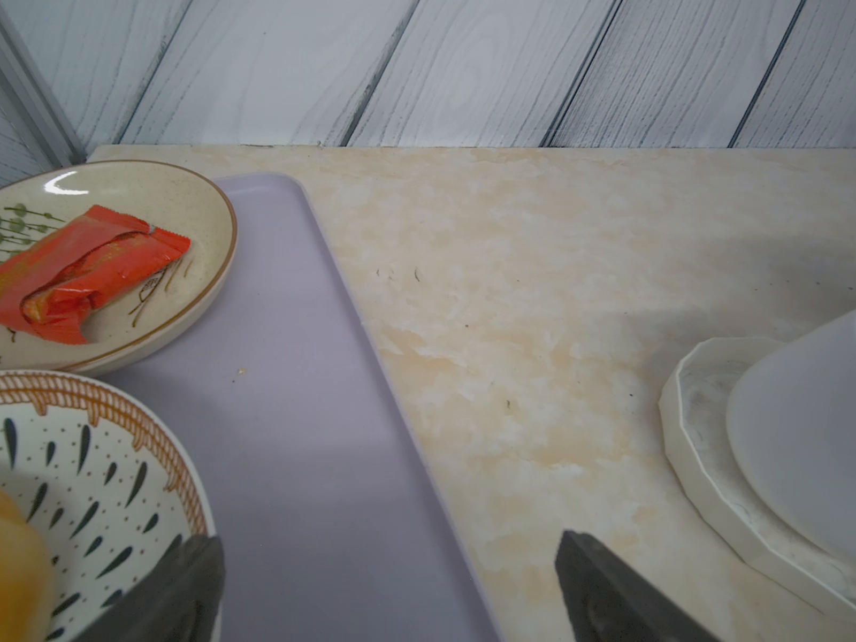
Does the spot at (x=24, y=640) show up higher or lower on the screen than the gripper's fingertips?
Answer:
lower
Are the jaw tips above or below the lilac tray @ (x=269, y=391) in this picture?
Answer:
below
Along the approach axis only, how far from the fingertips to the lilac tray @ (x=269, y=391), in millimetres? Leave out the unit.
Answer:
98
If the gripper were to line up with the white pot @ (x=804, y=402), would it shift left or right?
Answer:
right
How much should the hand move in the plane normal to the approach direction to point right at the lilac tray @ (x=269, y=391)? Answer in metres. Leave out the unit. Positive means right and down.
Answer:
(-0.059, 0.022)
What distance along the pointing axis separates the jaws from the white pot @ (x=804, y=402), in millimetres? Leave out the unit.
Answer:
56
